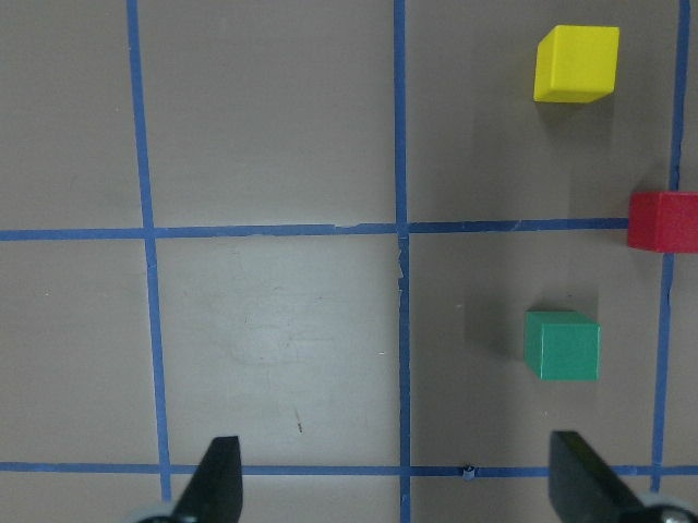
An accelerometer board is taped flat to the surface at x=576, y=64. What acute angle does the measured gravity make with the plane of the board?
89°
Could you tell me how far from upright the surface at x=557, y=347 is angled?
88°
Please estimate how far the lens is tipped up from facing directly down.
8°
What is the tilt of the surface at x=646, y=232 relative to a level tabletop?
90°
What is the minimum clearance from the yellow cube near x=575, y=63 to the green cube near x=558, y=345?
17.6 cm
